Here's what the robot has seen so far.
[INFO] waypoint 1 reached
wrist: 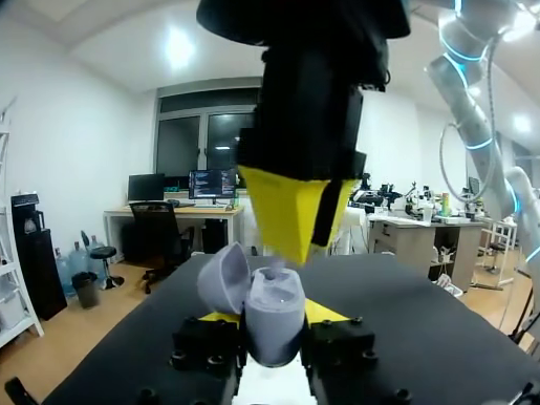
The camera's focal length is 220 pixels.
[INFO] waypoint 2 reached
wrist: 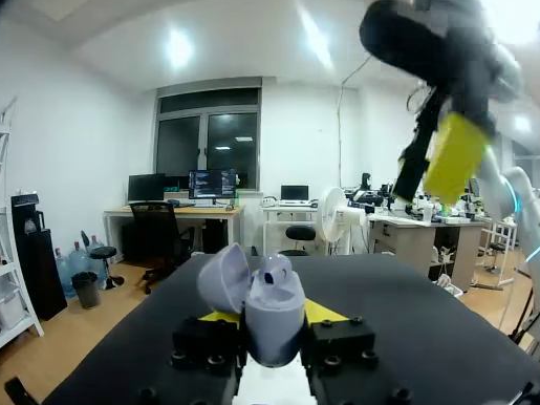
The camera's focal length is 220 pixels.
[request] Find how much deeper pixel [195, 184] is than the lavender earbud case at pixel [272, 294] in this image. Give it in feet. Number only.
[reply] 7.6
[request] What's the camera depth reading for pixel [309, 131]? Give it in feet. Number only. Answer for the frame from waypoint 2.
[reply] 8.9
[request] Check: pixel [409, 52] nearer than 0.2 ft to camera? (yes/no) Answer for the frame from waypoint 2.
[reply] no
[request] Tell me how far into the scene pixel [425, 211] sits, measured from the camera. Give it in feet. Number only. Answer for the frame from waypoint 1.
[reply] 4.7
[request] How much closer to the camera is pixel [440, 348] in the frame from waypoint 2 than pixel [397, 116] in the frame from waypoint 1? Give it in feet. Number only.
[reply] 7.5
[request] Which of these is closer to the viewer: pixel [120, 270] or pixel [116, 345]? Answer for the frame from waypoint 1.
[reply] pixel [116, 345]
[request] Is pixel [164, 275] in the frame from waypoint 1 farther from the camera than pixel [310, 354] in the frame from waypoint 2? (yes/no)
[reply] yes
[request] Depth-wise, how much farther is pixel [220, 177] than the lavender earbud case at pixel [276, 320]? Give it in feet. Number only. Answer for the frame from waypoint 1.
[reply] 7.6
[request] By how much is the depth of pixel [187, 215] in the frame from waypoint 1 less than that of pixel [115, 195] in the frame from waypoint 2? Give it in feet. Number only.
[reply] 1.0
